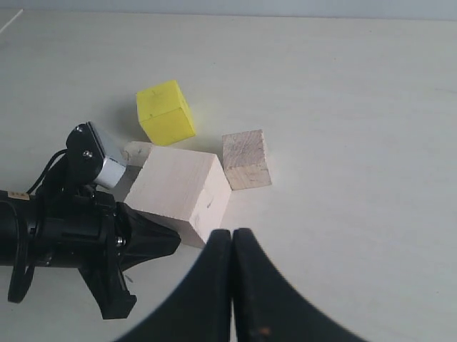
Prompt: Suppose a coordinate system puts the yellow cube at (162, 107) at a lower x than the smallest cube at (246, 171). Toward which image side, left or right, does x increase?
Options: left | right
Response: right

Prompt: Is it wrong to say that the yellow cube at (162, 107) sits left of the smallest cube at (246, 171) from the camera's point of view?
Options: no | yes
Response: no

